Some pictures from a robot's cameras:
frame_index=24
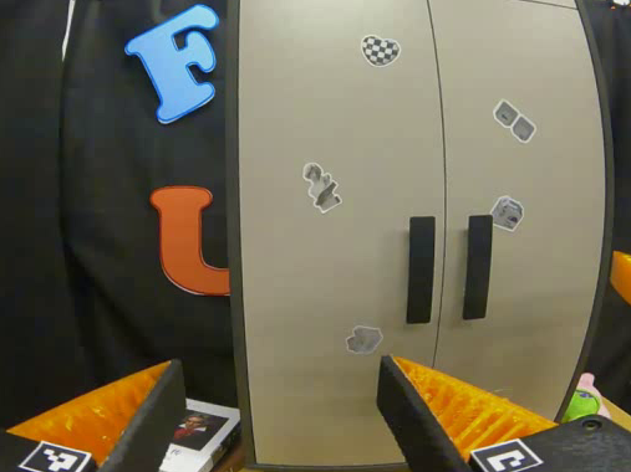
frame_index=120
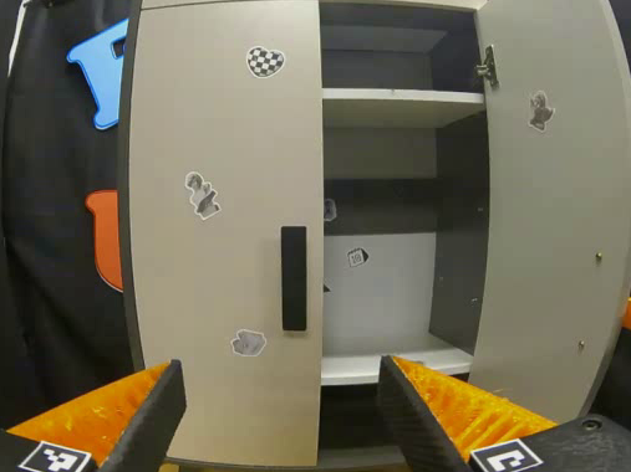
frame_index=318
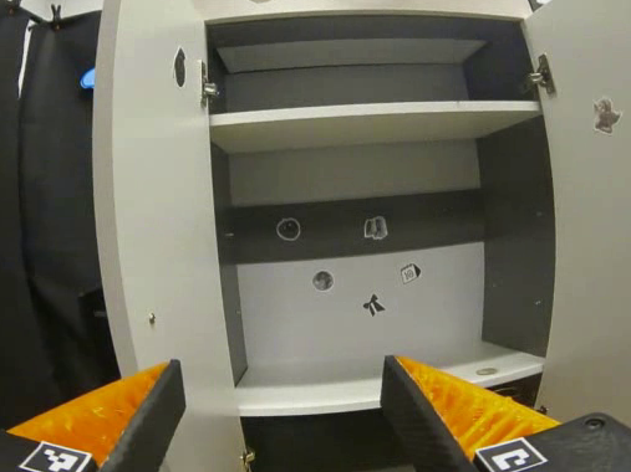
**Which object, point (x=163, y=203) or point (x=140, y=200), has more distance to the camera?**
point (x=163, y=203)

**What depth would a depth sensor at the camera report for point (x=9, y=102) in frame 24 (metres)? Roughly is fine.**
0.78

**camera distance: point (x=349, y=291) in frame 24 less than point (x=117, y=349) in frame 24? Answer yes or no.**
Yes.

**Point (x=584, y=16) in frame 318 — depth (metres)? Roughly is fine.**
0.31

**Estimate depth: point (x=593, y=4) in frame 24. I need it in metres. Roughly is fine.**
0.80

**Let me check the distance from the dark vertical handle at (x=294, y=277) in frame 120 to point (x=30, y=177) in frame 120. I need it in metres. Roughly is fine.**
0.81

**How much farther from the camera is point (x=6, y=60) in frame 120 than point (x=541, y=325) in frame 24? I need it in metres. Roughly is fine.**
0.23

